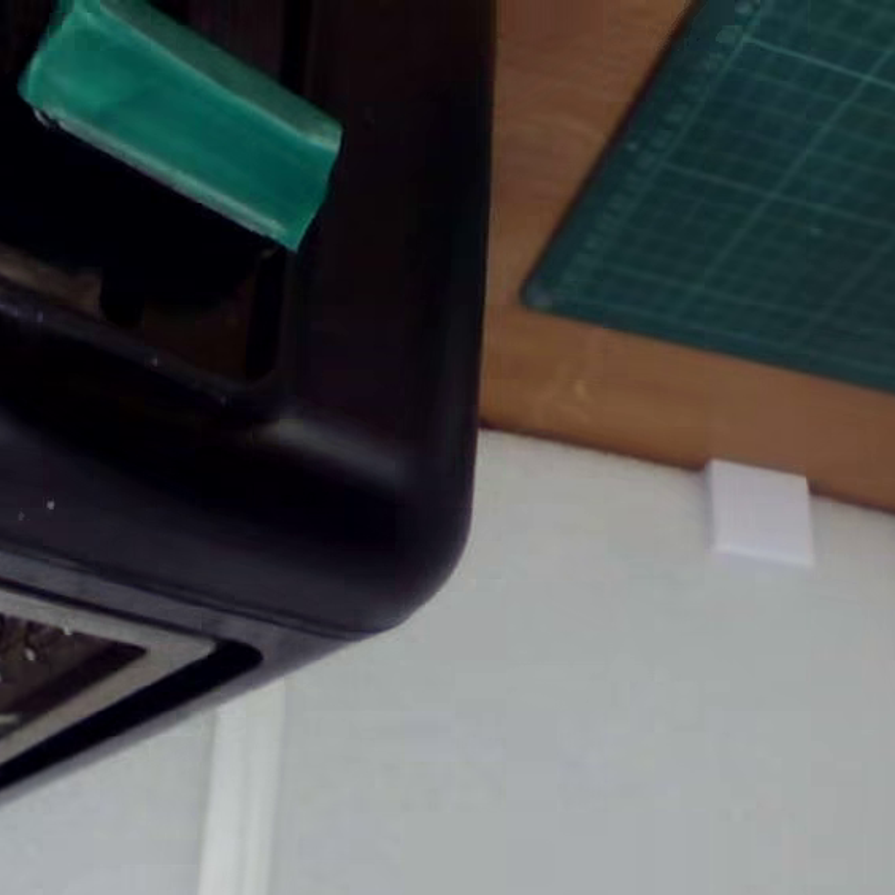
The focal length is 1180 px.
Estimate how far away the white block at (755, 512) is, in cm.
82.5
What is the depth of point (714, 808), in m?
0.71
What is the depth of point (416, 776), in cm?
66.4
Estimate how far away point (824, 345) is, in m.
0.67
